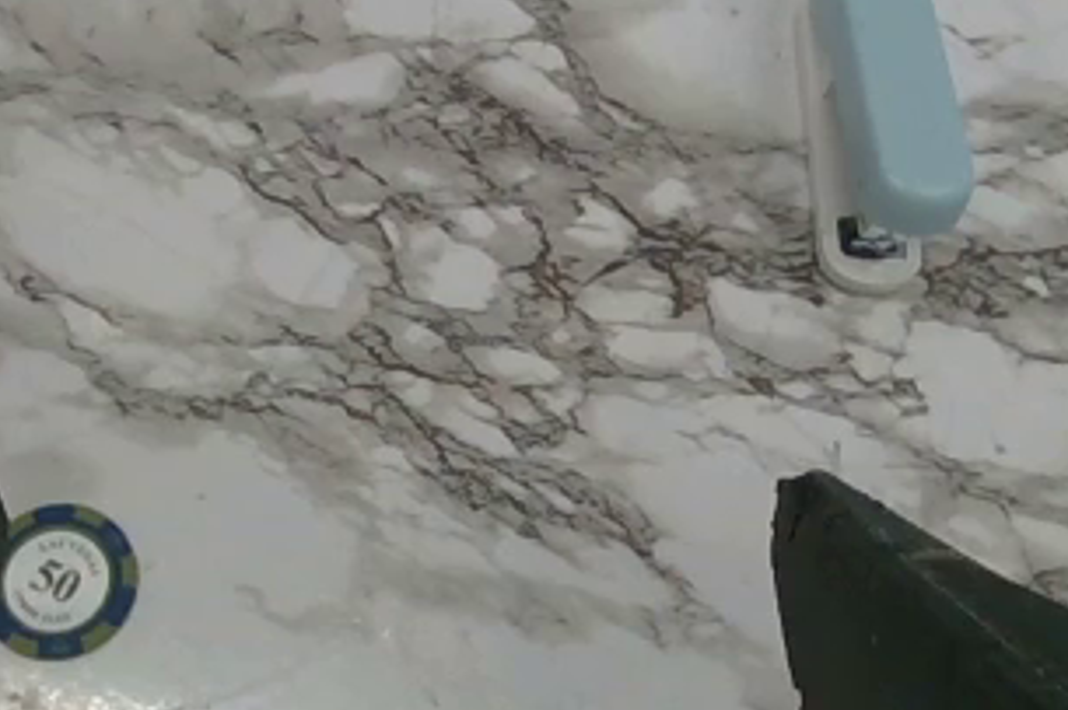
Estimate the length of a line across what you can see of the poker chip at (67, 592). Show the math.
Real size: about 3.8 cm
Edge pixels: (54, 659), (84, 509)
Apparent size = sqrt((84 - 54)^2 + (659 - 509)^2) = 153 px
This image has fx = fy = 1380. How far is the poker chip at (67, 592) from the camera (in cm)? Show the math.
Distance from the camera = focal length * real size / apparent size = 1380 * 3.8 / 153 = 34.3 cm
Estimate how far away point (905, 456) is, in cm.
38.0
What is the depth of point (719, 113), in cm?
42.1
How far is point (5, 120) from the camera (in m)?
0.40
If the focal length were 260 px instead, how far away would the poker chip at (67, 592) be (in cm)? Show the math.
Distance from the camera = focal length * real size / apparent size = 260 * 3.8 / 153 = 6.5 cm
